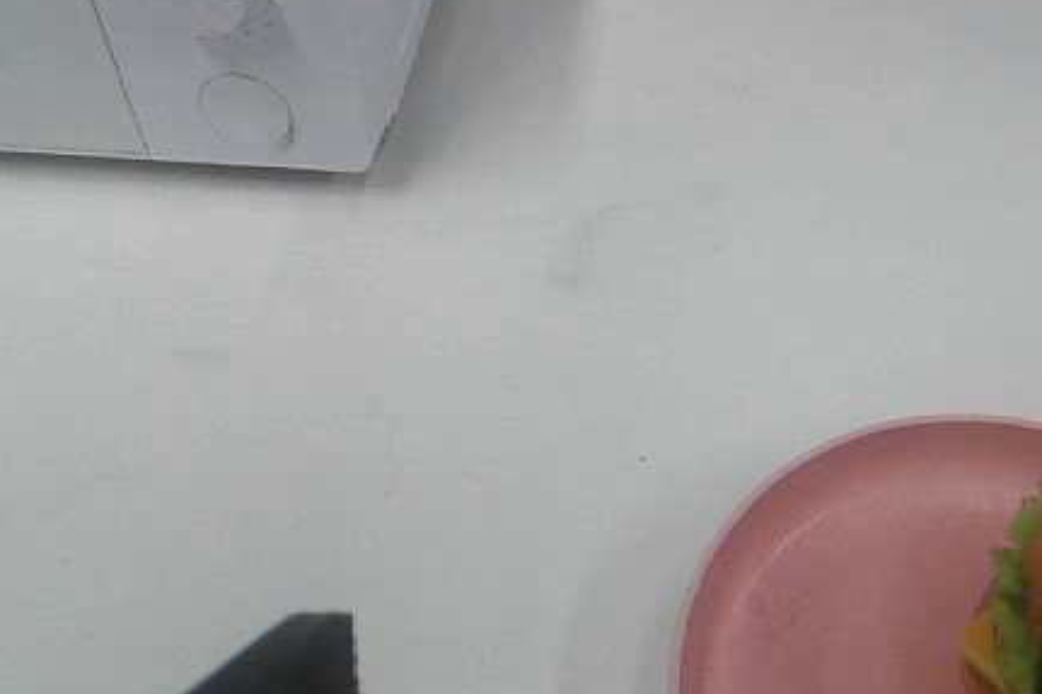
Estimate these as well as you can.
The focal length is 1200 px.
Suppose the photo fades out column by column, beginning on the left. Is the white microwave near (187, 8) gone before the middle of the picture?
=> yes
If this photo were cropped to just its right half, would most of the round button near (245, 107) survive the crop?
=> no
